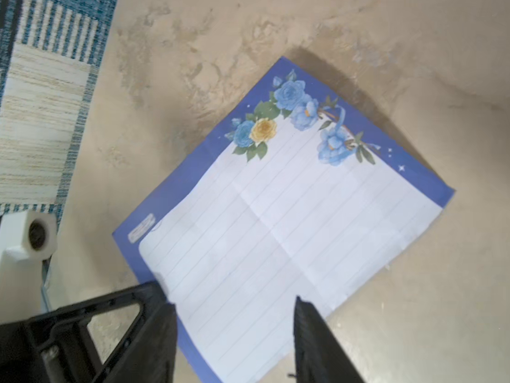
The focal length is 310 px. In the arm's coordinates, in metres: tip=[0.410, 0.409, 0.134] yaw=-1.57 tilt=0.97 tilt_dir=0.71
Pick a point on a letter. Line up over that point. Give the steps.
Letter: pixel (276, 231)
Spot straight below the gripper: (370, 274)
Offset right in the image ≈ -0.052 m
Offset up in the image ≈ 0.021 m
Image right, in the arm's axes = (cos(yaw), sin(yaw)) = (cos(-1.57), sin(-1.57)) = (0.001, -1.000)
Image up, in the arm's axes = (-sin(yaw), cos(yaw)) = (1.000, 0.001)
Move = offset right × image right + offset up × image up = -0.052 × (0.001, -1.000) + 0.021 × (1.000, 0.001) = (0.021, 0.052) m
Goal = tip + move = (0.410, 0.409) + (0.021, 0.052) = (0.431, 0.461) m
Length of the move = √(0.021² + 0.052²) = 0.056 m
Lined up to begin with (within 0.02 m)? 0.056 ≥ 0.02, so no
